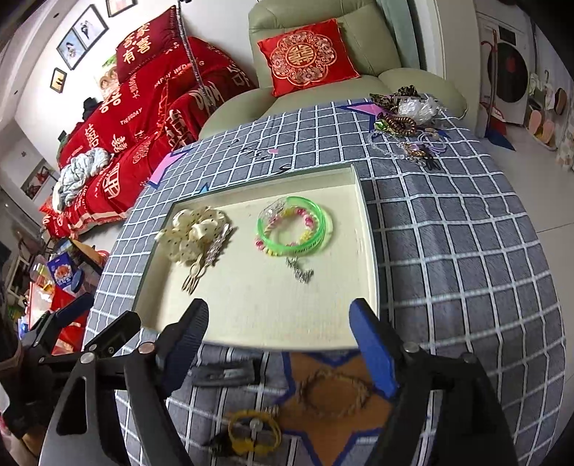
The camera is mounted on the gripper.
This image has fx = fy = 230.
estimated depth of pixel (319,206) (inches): 11
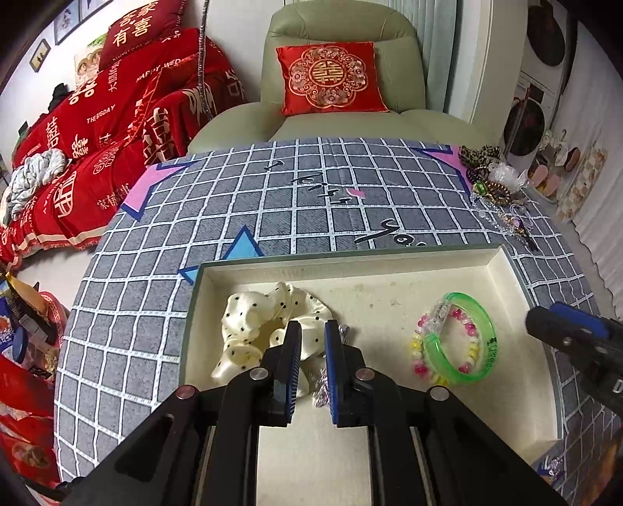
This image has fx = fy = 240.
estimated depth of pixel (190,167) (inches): 14
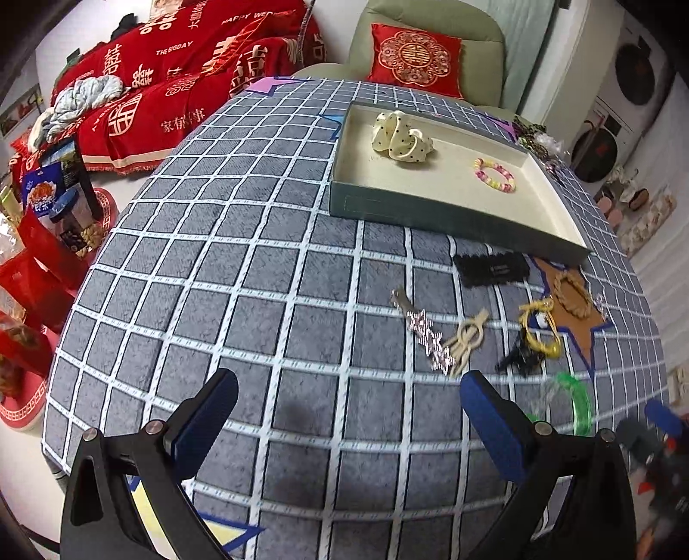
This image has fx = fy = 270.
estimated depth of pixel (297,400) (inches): 6
